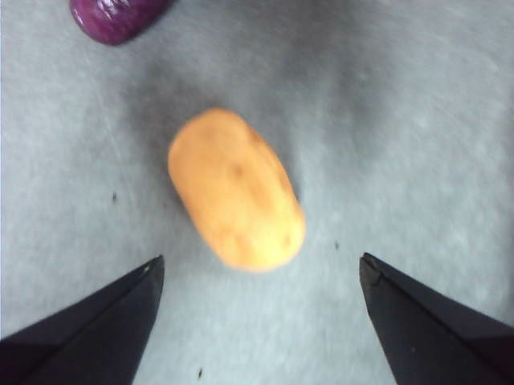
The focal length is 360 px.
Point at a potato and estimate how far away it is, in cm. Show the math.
Pixel: (237, 191)
Edge pixels: (197, 116), (276, 268)
Size in the image = sqrt((276 - 197)^2 + (268 - 116)^2) = 171 px
Actual size: about 9.3 cm
Depth = focal length * actual size / size in the image = 360 * 9.3 / 171 = 19.6 cm
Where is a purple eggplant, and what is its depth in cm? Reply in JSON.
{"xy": [117, 16], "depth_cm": 18.8}
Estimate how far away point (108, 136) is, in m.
0.217
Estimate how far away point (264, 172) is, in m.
0.186
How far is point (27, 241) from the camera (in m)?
0.211
